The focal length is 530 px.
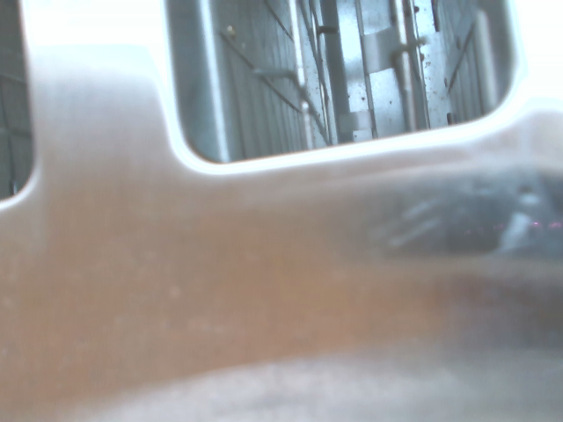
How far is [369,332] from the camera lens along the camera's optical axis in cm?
5.9

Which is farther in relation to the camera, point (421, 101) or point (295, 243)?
point (421, 101)

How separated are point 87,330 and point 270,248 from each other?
25 millimetres

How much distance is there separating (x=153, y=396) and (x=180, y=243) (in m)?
0.019

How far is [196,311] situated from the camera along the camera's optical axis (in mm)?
63

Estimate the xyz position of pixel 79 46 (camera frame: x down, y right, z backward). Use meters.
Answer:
(-0.020, -0.025, -0.066)

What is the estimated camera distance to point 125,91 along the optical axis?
0.065 meters

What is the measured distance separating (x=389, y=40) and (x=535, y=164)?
0.581 feet

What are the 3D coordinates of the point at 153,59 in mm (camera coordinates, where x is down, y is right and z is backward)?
(-18, -15, -64)

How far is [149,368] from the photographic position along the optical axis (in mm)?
64

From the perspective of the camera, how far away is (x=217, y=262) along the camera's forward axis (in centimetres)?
6.2

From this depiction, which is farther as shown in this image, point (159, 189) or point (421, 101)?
point (421, 101)

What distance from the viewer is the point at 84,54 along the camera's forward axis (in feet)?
0.215

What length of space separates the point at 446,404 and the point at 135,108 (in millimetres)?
49

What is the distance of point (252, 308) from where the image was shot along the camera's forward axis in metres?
0.062

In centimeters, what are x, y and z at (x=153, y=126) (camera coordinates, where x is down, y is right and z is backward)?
(-1.0, -1.5, -6.4)

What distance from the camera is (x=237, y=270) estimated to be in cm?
6.2

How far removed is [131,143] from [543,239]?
47mm

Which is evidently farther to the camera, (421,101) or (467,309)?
(421,101)

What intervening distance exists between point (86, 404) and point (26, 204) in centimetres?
2.6

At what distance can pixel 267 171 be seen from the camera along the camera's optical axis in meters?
0.061
